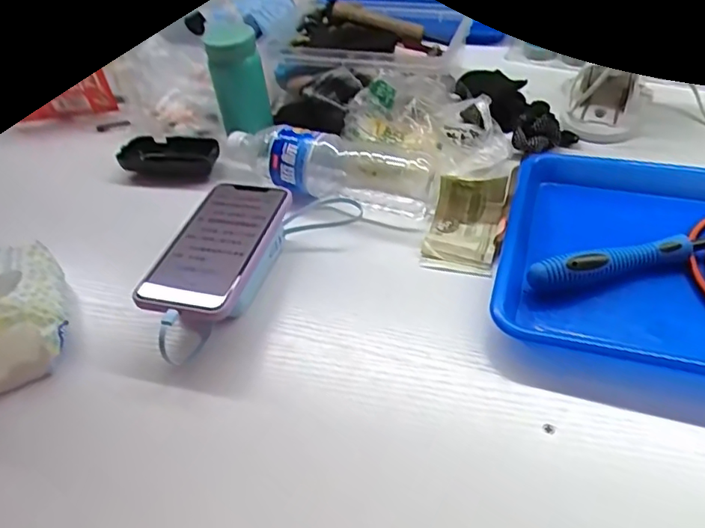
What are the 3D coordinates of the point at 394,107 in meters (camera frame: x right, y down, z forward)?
(0.044, -0.164, 0.589)

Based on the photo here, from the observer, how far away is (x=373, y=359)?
0.43 m

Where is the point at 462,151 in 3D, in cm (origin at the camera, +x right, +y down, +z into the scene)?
(12.0, -12.3, 61.2)

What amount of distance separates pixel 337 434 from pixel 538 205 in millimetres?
292

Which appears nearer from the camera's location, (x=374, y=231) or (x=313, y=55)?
(x=374, y=231)

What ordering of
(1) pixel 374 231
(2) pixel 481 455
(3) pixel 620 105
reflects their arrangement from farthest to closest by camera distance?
(3) pixel 620 105 > (1) pixel 374 231 > (2) pixel 481 455

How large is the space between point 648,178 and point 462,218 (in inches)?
7.95

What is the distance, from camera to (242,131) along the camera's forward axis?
647mm

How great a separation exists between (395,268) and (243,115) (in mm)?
271

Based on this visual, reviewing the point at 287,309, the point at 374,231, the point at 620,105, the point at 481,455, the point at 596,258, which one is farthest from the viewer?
the point at 620,105

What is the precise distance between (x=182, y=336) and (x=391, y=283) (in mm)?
184

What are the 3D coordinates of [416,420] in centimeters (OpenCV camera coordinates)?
(4.5, 11.1, 39.9)

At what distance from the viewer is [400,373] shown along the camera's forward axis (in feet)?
1.38

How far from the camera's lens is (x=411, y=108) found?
583 mm

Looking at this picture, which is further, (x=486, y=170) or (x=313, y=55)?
(x=313, y=55)

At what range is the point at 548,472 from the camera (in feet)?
1.22

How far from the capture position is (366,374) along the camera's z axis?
0.42 metres

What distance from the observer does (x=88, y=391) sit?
19.09 inches

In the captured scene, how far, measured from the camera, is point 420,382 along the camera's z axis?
1.353 ft

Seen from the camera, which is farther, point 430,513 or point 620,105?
point 620,105

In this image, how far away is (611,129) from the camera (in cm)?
64.0

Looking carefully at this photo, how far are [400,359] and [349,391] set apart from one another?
4.7 centimetres

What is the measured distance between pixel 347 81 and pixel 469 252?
274mm
